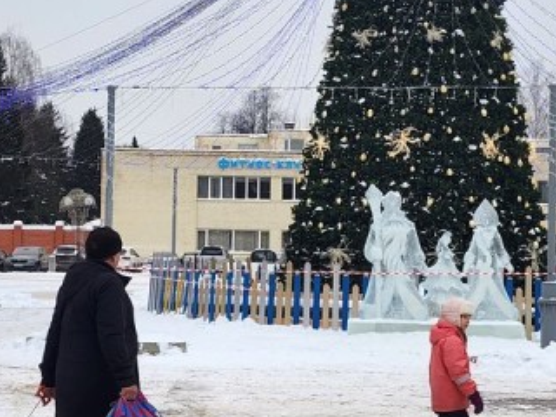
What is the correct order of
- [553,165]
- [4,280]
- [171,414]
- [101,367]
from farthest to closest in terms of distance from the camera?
[4,280], [553,165], [171,414], [101,367]

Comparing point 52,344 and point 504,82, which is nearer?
point 52,344

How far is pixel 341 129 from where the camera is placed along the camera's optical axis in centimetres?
2365

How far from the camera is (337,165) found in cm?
2362

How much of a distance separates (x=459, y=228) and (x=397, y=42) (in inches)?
148

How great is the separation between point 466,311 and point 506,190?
15072 millimetres

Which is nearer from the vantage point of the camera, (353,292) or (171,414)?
(171,414)

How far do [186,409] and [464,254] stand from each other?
34.5 feet

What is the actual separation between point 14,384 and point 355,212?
1048 centimetres

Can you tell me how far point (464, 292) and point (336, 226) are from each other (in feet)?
12.1

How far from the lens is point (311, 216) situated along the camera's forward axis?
2376 centimetres

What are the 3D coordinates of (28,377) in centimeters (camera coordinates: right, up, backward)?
(-306, -208, -1499)

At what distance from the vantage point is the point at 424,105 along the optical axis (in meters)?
23.2

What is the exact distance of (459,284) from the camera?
68.3ft

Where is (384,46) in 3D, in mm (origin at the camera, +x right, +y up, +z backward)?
(2061, 3132, -23309)

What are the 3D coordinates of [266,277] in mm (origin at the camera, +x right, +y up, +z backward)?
(-210, -1272, -22640)

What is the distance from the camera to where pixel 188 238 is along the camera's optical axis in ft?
242

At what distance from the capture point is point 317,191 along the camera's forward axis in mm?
23704

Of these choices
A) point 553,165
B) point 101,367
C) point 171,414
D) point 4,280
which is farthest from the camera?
point 4,280

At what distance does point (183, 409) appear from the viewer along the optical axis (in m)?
12.5

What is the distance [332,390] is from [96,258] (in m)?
7.53

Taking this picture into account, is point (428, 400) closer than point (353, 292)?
Yes

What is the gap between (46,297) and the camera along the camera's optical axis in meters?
35.3
